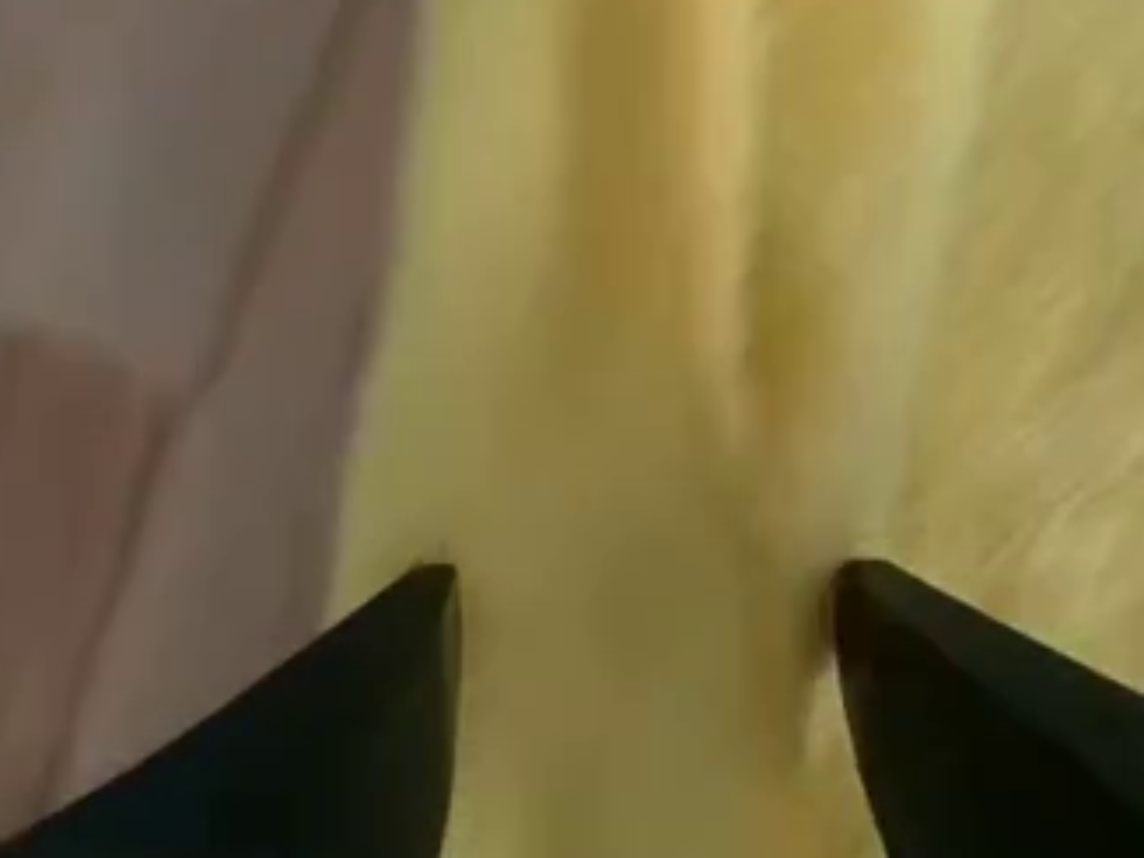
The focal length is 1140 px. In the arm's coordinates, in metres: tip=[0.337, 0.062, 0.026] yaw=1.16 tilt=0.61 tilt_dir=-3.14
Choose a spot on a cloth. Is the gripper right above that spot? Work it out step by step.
Cloth: pixel (729, 383)
Spot straight below the gripper: (709, 617)
Offset right in the image ≈ 0.003 m
Offset up in the image ≈ 0.029 m
Image right, in the arm's axes = (cos(yaw), sin(yaw)) = (cos(1.16), sin(1.16)) = (0.399, 0.917)
Image up, in the arm's axes = (-sin(yaw), cos(yaw)) = (-0.917, 0.399)
Move = offset right × image right + offset up × image up = 0.003 × (0.399, 0.917) + 0.029 × (-0.917, 0.399) = (-0.025, 0.014) m
Goal = tip + move = (0.337, 0.062) + (-0.025, 0.014) = (0.312, 0.076) m
Distance to move = √((-0.025)² + 0.014²) = 0.029 m
Lined up (within 0.02 m)? 0.029 ≥ 0.02, so no
